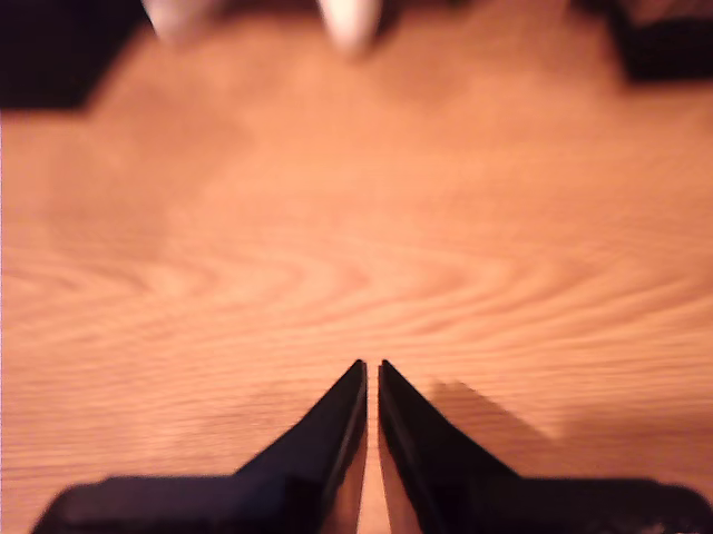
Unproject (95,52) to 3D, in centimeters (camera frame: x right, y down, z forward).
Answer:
(-17.8, -14.3, 33.8)

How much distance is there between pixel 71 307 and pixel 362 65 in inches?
7.78

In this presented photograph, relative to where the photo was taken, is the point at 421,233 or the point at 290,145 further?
the point at 290,145

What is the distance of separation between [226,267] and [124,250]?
0.06 meters

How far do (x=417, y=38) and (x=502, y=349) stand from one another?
202mm

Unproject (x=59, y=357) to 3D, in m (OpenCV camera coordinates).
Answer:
(-0.127, 0.038, 0.213)

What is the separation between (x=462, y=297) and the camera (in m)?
0.20

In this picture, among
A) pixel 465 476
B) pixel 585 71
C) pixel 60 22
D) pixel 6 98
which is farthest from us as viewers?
pixel 60 22

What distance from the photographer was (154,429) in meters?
0.19

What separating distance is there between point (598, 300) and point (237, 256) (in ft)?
0.49

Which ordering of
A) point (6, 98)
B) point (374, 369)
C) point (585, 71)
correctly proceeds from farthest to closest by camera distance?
point (6, 98) → point (585, 71) → point (374, 369)

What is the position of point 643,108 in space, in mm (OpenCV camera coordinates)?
(130, -74, 236)

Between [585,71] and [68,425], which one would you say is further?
[585,71]

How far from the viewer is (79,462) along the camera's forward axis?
18.5 centimetres

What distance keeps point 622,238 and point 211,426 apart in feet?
0.56

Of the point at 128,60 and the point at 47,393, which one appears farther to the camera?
the point at 128,60

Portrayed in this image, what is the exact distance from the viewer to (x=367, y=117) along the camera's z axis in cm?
26.6

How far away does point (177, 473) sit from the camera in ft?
0.58

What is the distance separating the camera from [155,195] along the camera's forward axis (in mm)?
260

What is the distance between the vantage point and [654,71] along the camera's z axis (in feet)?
0.79

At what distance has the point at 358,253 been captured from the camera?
21.7 centimetres

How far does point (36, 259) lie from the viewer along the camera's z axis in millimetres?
248

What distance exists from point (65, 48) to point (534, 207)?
33.1 centimetres
